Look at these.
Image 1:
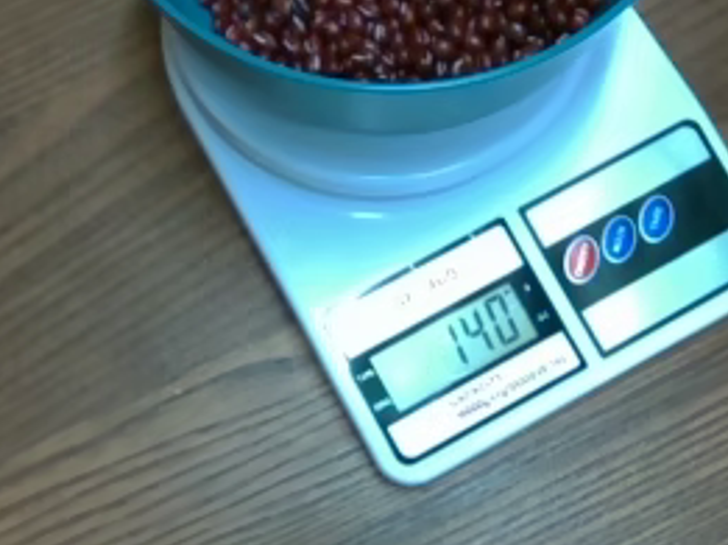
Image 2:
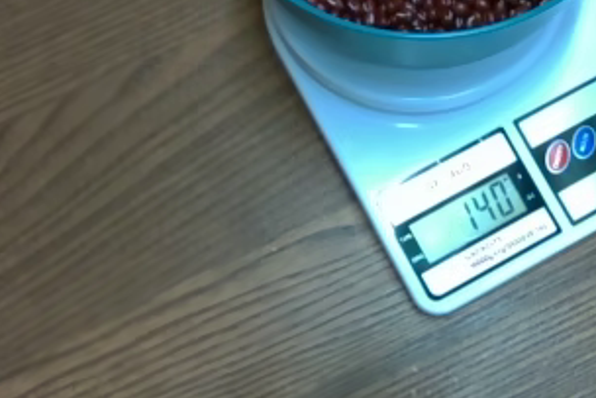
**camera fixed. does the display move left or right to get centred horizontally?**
left

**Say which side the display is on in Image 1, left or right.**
right

